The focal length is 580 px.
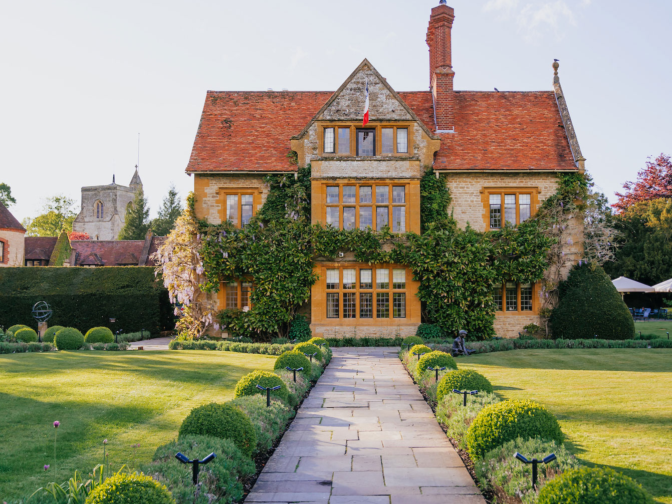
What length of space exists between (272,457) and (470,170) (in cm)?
1686

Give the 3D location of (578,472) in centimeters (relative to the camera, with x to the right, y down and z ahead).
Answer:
(175, 159, 402)

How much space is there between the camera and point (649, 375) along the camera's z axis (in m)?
12.6

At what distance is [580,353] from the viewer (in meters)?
17.2

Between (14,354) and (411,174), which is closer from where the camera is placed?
(14,354)

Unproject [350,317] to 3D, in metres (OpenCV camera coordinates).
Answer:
(0.55, 2.45, 21.60)

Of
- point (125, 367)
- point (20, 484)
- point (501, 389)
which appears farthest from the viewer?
point (125, 367)

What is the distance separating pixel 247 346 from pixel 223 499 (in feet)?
46.3

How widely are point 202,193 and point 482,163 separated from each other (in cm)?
1087

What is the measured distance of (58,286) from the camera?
83.7 ft

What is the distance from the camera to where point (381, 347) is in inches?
793

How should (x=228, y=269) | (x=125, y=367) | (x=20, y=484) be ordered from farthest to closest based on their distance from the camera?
(x=228, y=269)
(x=125, y=367)
(x=20, y=484)

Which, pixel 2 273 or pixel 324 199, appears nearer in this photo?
pixel 324 199

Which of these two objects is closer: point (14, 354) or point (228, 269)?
point (14, 354)

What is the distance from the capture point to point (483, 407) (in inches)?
288

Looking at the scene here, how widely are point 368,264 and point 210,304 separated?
628cm

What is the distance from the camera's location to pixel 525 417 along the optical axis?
5.97m

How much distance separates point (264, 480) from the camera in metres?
6.13

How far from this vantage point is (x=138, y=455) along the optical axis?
6.79 metres

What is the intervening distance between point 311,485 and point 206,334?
1730cm

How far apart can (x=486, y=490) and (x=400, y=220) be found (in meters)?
16.5

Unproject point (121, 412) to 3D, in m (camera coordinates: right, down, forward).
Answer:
(-3.35, 2.51, 9.26)

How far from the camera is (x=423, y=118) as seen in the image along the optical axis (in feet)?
78.3
